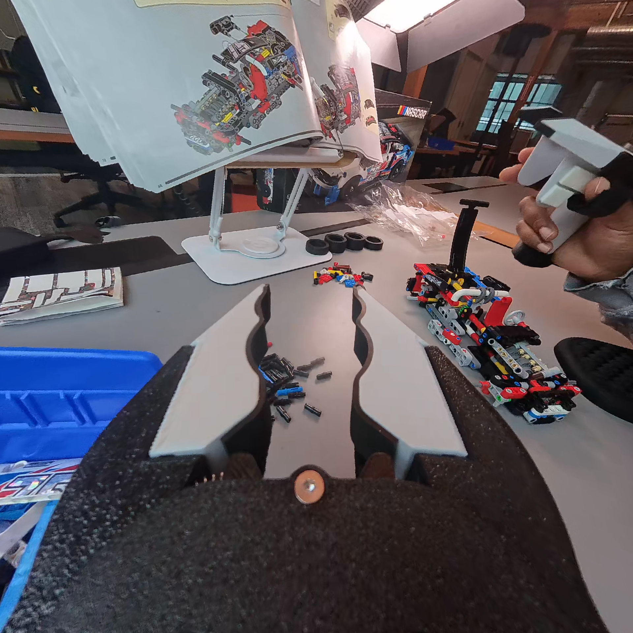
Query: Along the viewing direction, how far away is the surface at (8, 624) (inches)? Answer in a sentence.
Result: By my estimate, the surface at (8, 624) is 1.6 in from the camera.
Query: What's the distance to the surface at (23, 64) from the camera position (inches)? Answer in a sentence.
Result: The estimated depth of the surface at (23, 64) from the camera is 63.6 in.
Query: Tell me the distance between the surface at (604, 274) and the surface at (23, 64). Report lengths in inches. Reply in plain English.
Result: Straight-line distance, the surface at (604, 274) to the surface at (23, 64): 113.8 in.
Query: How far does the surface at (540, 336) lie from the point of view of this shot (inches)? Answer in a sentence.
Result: The estimated depth of the surface at (540, 336) from the camera is 15.0 in.
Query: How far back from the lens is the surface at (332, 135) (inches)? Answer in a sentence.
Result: Looking through the camera, the surface at (332, 135) is about 15.0 in away.
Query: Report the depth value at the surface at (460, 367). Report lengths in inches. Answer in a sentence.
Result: The camera depth at the surface at (460, 367) is 12.1 in.
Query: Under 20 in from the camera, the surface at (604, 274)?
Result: Yep.
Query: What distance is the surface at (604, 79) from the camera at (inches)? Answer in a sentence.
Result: Looking through the camera, the surface at (604, 79) is about 174.2 in away.
